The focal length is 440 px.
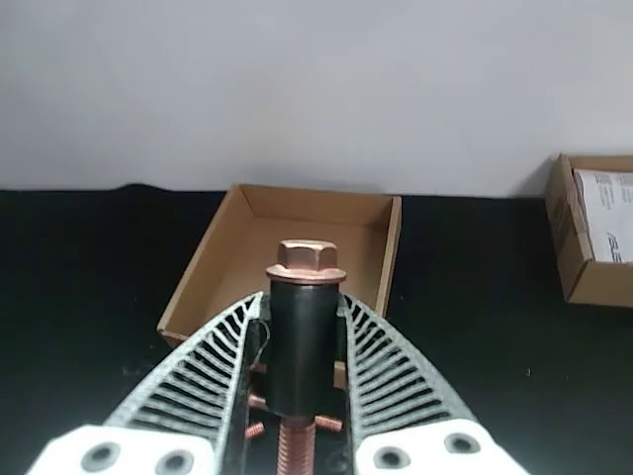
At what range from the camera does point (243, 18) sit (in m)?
0.33

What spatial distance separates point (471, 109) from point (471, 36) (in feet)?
0.19

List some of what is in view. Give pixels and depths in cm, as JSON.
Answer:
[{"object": "dark sleeve", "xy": [302, 346], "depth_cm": 12.6}]

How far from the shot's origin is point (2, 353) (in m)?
0.38

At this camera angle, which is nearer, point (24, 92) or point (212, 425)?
point (212, 425)

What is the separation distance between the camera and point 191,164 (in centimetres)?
45.0

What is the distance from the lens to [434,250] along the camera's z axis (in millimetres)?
394

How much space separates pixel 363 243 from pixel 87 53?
284mm

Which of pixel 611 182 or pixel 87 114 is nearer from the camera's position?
pixel 611 182

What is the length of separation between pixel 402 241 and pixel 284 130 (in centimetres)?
14.6

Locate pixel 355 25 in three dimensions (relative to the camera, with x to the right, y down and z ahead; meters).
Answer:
(0.020, -0.153, 0.323)

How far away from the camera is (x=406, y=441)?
77 millimetres

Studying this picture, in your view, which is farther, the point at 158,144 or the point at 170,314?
the point at 158,144

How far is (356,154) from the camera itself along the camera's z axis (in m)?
0.41

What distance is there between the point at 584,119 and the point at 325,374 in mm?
321

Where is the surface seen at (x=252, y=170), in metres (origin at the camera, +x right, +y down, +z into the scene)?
(-0.074, -0.067, 0.443)

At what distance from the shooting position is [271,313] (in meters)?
0.13

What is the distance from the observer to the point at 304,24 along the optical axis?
32.8 centimetres
